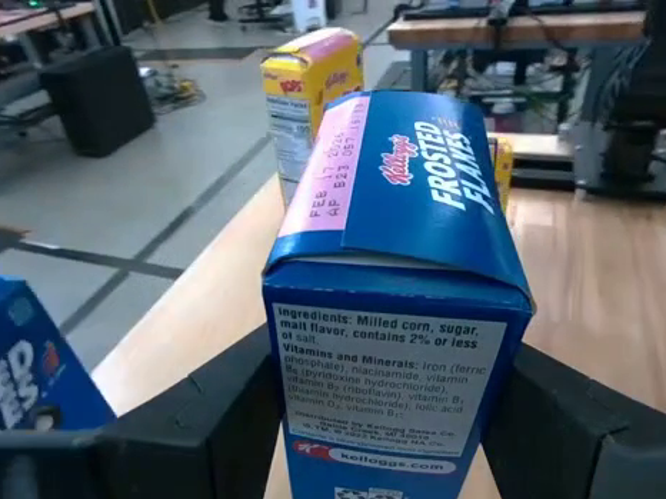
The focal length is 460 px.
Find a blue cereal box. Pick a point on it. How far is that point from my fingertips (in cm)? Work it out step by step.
Where the fingertips would meet: pixel (380, 342), depth ≈ 11.0 cm
Blue cereal box: pixel (396, 286), depth ≈ 7.0 cm
Forward = object depth - fingertip depth = 7.0 - 11.0 = -4.0 cm
Right of the fingertips ≈ -0.1 cm
Down from the fingertips ≈ -1.5 cm
Distance = sqrt(forward^2 + right^2 + down^2) = sqrt((-4.0)^2 + (-0.1)^2 + (-1.5)^2) = 4.3 cm
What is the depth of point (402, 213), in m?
0.076
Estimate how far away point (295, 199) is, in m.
0.088
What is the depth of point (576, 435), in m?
0.062
